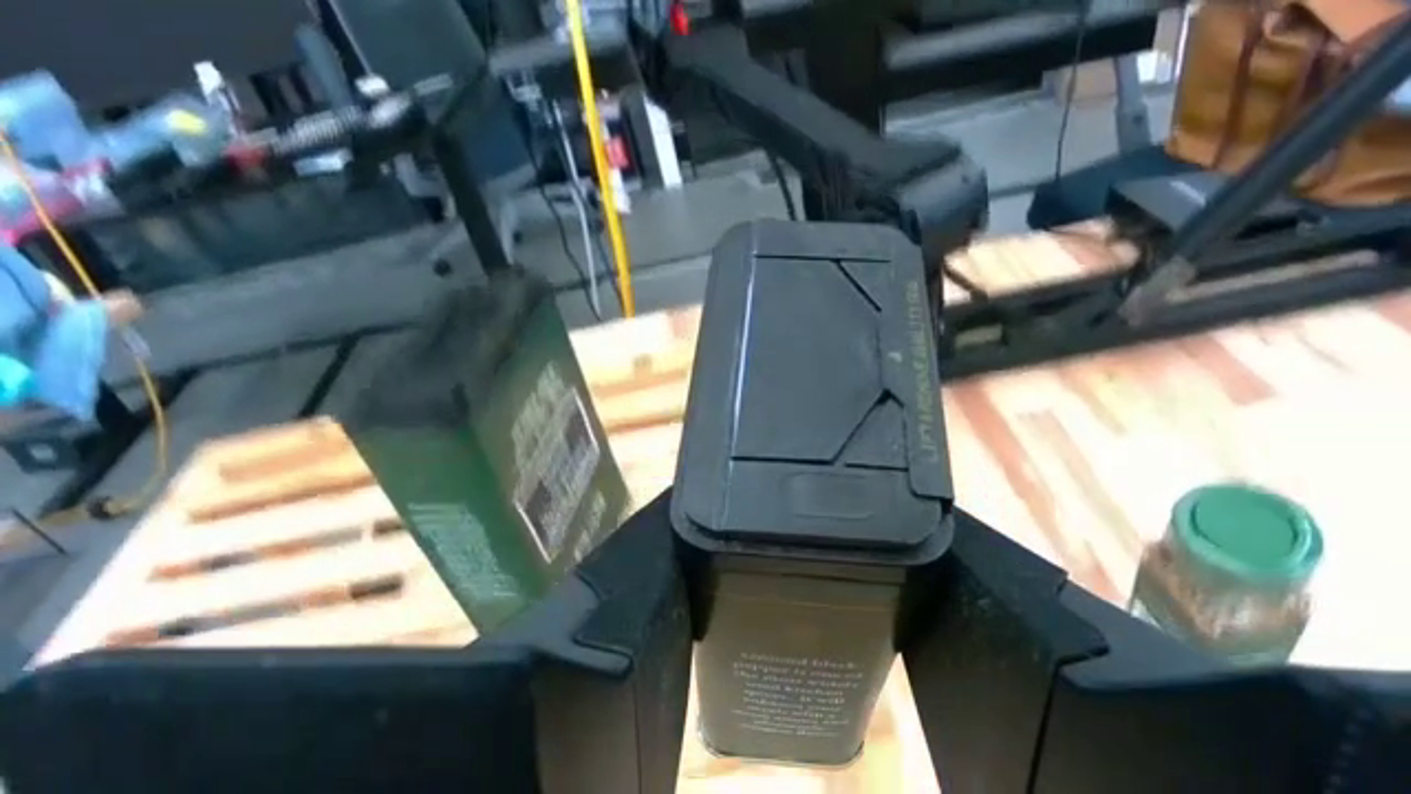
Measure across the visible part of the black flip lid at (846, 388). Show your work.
Actual size ≈ 3.2 cm
Endpoints: (693, 382), (938, 393)
Size in the image = √((938 − 693)² + (393 − 382)²) = 245 px
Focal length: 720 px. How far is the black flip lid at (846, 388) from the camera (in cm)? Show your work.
Depth = focal length × actual size ÷ size in the image = 720 × 3.2 ÷ 245 = 9.4 cm
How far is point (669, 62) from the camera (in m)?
0.549
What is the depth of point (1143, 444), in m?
0.425
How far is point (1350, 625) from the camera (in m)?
0.317
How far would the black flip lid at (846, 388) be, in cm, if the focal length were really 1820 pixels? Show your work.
Depth = focal length × actual size ÷ size in the image = 1820 × 3.2 ÷ 245 = 23.8 cm
